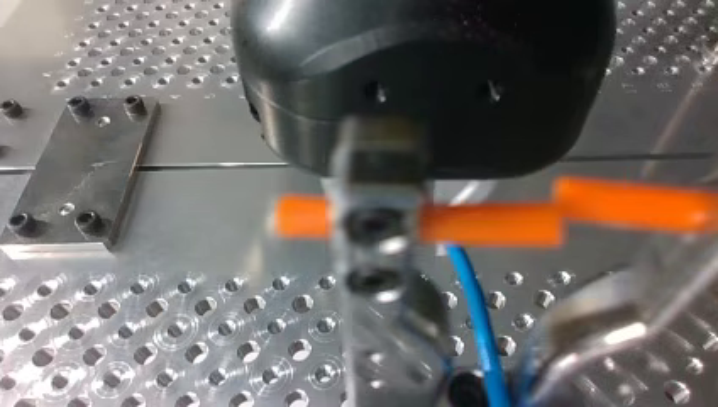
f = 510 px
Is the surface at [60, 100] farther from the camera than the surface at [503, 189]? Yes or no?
yes

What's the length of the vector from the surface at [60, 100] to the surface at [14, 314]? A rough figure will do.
14 cm

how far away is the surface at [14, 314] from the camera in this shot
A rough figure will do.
21 cm

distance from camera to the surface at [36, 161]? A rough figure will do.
27 cm

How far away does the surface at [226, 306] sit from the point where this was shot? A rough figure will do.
21 cm

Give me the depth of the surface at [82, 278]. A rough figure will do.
22 cm

